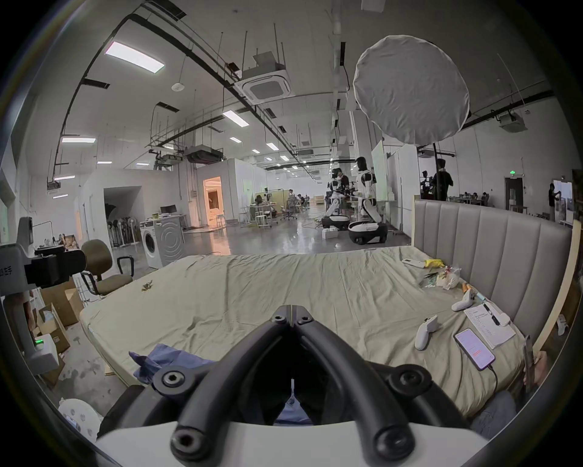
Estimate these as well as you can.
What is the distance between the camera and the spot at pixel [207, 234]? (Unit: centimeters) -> That's 557.2 centimeters.
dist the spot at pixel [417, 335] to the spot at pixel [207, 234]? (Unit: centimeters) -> Roughly 617.9 centimeters.
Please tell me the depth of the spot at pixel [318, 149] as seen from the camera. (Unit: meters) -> About 7.296 meters.
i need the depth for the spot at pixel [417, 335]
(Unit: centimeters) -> It's roughly 35.1 centimeters from the lens.
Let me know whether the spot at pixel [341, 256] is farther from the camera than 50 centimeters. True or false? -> true
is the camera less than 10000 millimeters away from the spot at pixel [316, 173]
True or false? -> true
